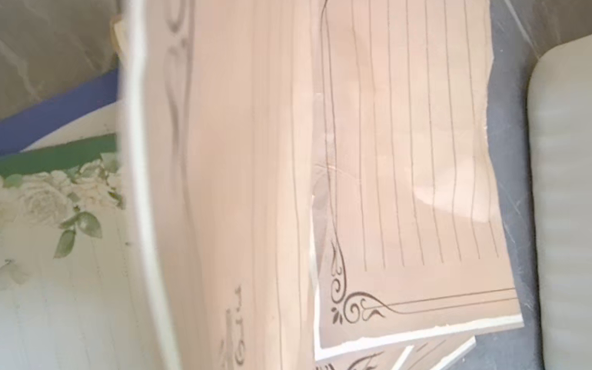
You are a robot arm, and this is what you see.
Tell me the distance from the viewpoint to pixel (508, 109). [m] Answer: Close to 0.349 metres.
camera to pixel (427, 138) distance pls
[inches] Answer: It's about 10.1 inches away.
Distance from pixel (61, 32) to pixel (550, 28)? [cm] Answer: roughly 34.2 centimetres
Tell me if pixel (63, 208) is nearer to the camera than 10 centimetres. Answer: nope
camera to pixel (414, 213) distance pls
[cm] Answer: 24.7 centimetres from the camera.
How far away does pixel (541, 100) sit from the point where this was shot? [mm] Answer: Depth: 347 millimetres.
